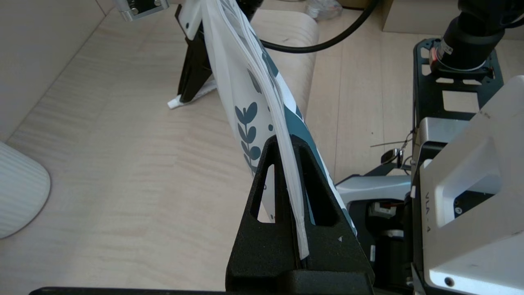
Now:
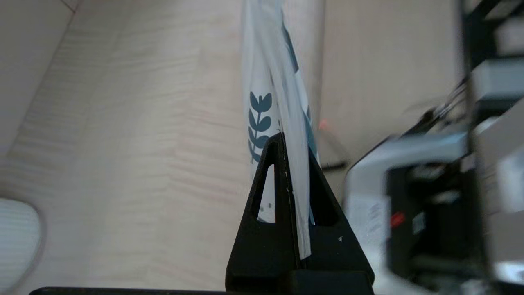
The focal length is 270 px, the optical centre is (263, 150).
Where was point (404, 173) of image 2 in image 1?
[365, 206]
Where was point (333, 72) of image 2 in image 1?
[312, 112]
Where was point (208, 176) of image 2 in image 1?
[211, 159]
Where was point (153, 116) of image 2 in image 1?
[168, 108]
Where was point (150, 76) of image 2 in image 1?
[169, 77]
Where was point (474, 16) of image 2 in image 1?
[427, 78]
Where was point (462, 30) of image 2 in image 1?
[417, 89]
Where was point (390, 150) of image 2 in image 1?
[355, 184]
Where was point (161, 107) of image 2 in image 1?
[176, 102]
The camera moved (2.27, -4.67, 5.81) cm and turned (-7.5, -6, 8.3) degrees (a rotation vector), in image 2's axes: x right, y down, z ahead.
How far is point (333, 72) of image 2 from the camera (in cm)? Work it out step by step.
Match in image 1: (312, 112)
Lens distortion: small
Without the rotation = (312, 112) rotated by (7.5, 6, -8.3) degrees = (335, 64)
Disparity in y = 64 - 72 = -8 px, too small to triangulate
Estimated depth ≈ 112.3 cm
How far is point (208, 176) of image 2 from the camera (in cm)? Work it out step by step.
Match in image 1: (211, 159)
Lens distortion: small
Without the rotation = (211, 159) rotated by (7.5, 6, -8.3) degrees = (239, 129)
Disparity in y = 129 - 176 = -47 px
Pixels from centre = 129 - 150 = -21 px
Depth = (focal length * move down - pixels from centre * move ahead) / disparity = (270 * (-4.67) - (-21) * 5.81) / (-47) = (-1260.9 - (-122.01)) / (-47) = -1138.89 / (-47) = 24.2 cm
